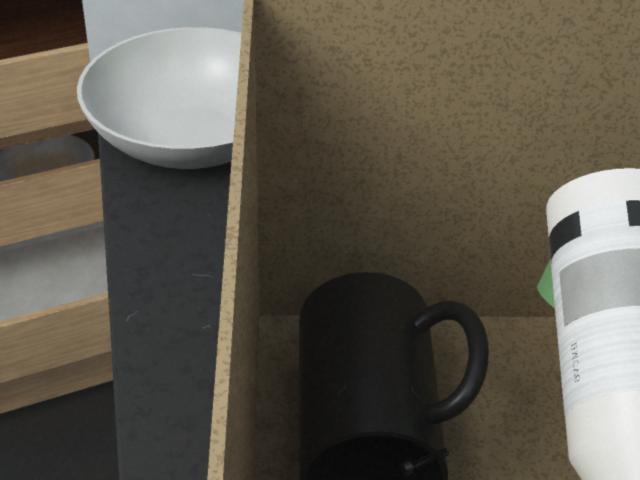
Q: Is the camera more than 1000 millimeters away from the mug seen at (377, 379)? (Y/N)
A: N
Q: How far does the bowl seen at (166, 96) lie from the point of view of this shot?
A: 848 millimeters
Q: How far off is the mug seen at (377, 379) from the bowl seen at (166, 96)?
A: 383 millimeters
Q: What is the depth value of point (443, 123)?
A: 588 millimeters
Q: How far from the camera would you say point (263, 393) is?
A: 630 millimeters
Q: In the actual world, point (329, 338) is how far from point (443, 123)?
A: 128 millimeters
